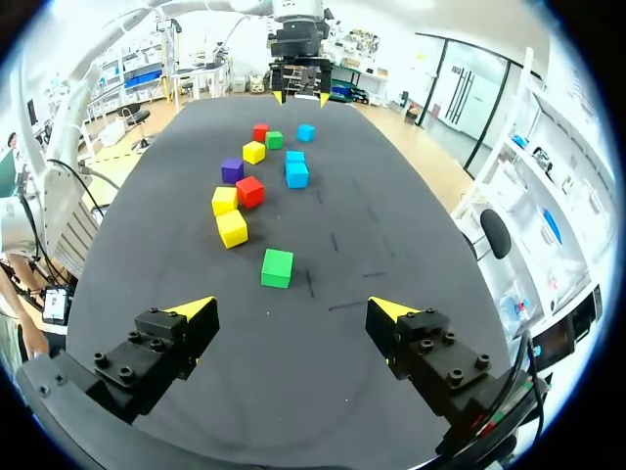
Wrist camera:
Input: Verify: the spot at (354, 309) has smaller depth from the camera than the spot at (209, 108). Answer yes or no.
Output: Yes
Input: Guess how far the spot at (164, 146) is from the lens. Answer in metres. Round it. Leave out the unit.
Output: 0.39
Input: In this image, which is closer: the spot at (434, 146) or the spot at (297, 107)?
Output: spot at (297, 107)
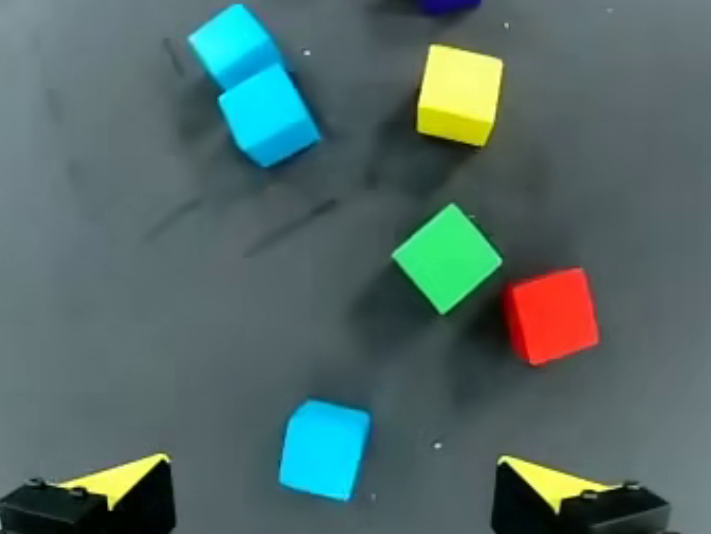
Input: Verify: the spot at (146, 210) has smaller depth from the camera than the spot at (532, 450). Answer yes or no.
Output: No
Input: Guess how far the spot at (602, 254) is from the lens. Answer in metres. Round it. Leave out the unit.
Output: 0.18
Input: In this image, which is closer: the spot at (545, 281) or the spot at (205, 326)?
Output: spot at (545, 281)
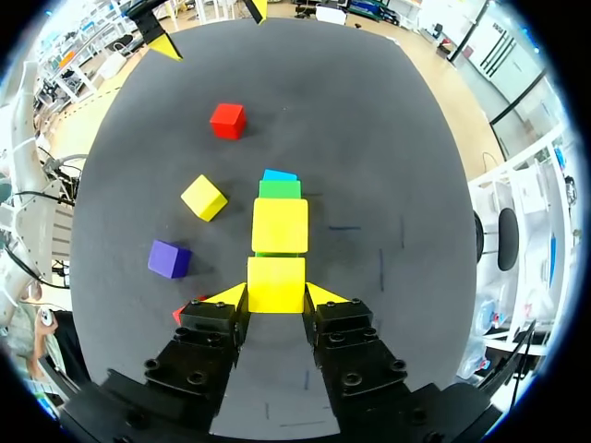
Input: Verify: the spot at (307, 270) has smaller depth from the camera than the spot at (359, 125). Answer yes or no.
Output: Yes
Input: Guess how far the spot at (293, 291) is from the lens. Answer in metres. Round it. Leave out the unit.
Output: 0.09
Input: In this image, which is closer: the spot at (228, 317) or the spot at (246, 166)?
Output: spot at (228, 317)
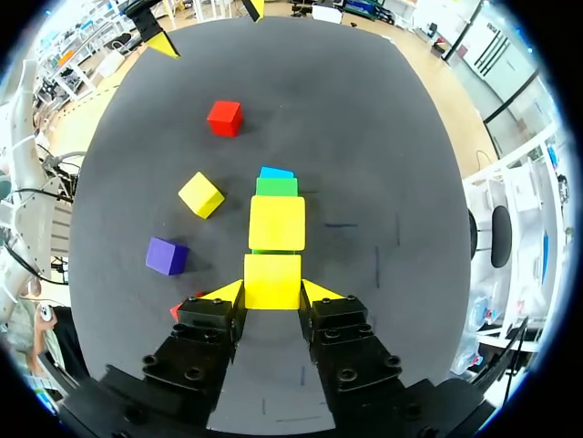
Input: Verify: the spot at (328, 310) has smaller depth from the camera than the spot at (382, 64). Answer yes or no.
Output: Yes
Input: Guess how far the spot at (214, 301) is from the lens. Answer in metres. Round it. Leave out the unit.
Output: 0.08
Input: In this image, which is closer: the spot at (153, 102) or the spot at (408, 238)?
Output: spot at (408, 238)
